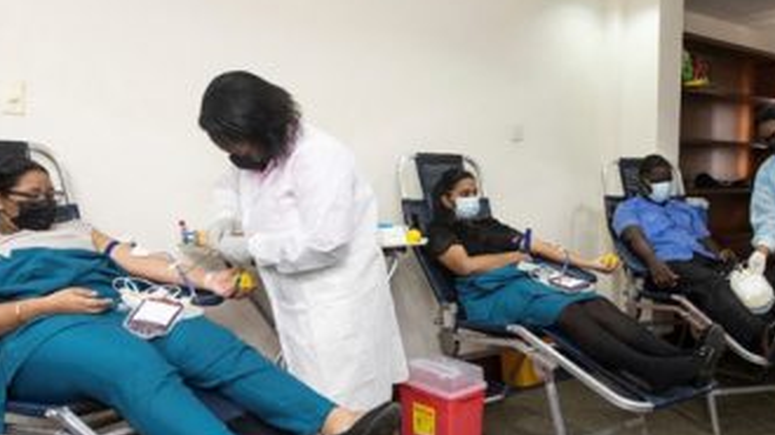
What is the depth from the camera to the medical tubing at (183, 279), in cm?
208.4
